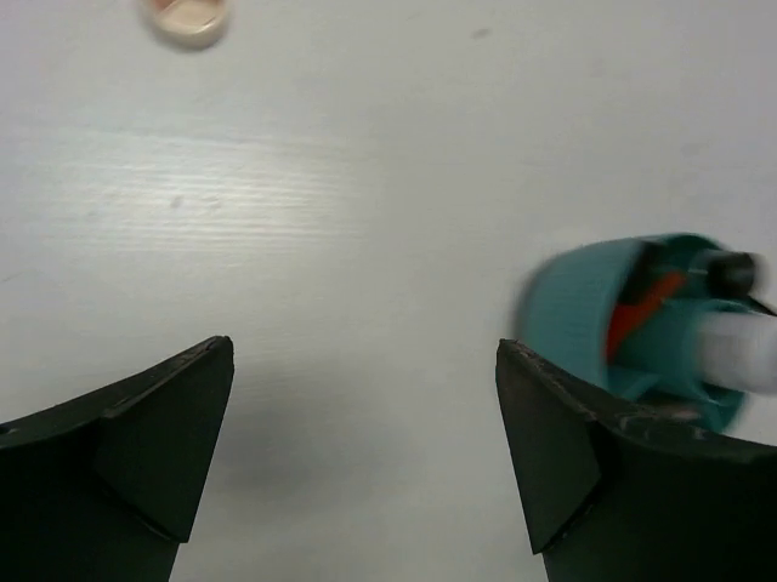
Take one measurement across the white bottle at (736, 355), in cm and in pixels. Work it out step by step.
Real span ~ 4.3 cm
Endpoints: (736, 313), (736, 389)
Span in the image = 389 - 313 = 76 px
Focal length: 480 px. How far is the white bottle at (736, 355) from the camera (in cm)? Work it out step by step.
Distance = focal length * real span / span in the image = 480 * 4.3 / 76 = 27.2 cm
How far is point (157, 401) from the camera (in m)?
0.100
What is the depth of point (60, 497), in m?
0.070
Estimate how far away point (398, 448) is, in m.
0.336
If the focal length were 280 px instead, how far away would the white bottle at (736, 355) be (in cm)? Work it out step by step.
Distance = focal length * real span / span in the image = 280 * 4.3 / 76 = 15.8 cm
